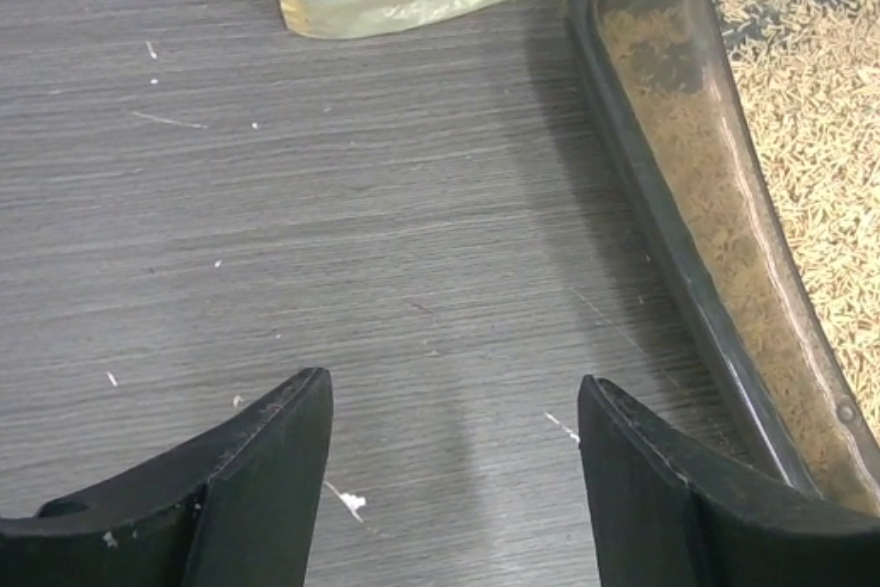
Along the tool's pointing axis, how far past the tip is the white scratch at pixel 353,502 (meters)? Reply in plain English.
Estimated 0.039 m.
In which direction and by how much should the end effector translate sideways to align with the white scratch at pixel 353,502 (meters)? Reply in plain English.
Should be 0.046 m left.
